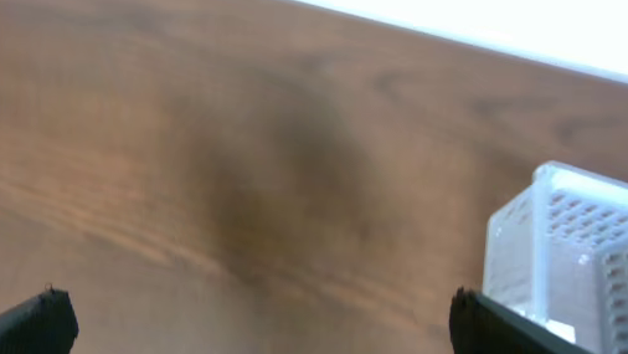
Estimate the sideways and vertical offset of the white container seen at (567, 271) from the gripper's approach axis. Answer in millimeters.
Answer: right by 285 millimeters, down by 172 millimeters
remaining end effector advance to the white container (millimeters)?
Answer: 219 millimeters
